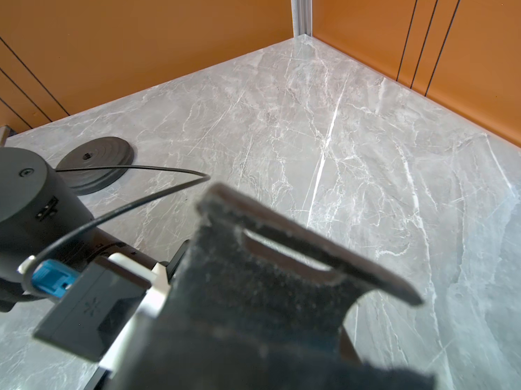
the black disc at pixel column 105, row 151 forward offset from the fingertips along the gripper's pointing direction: 299 mm
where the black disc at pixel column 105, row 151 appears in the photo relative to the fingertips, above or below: above
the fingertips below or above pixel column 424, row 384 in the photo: above
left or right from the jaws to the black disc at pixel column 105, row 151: left
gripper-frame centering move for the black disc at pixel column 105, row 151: 309 mm to the left / 32 mm down
